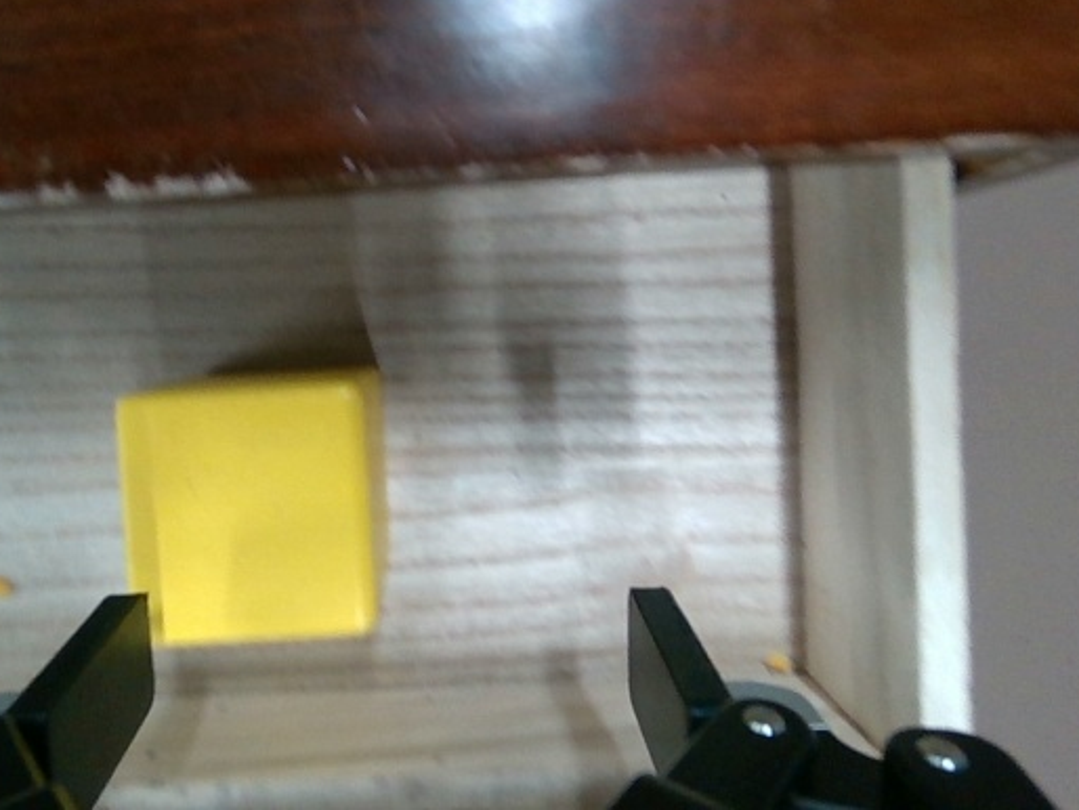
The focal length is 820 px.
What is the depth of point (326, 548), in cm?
15.9
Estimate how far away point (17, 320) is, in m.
0.21
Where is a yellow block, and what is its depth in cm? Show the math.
Location: (250, 508)
Endpoints: (246, 374), (263, 640)
Size in the image = sqrt((263 - 246)^2 + (640 - 374)^2) = 267 px
Real size: about 5.2 cm
Depth = focal length * real size / size in the image = 820 * 5.2 / 267 = 16.0 cm
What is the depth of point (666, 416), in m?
0.21
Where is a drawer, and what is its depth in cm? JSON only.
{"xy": [607, 435], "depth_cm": 20.7}
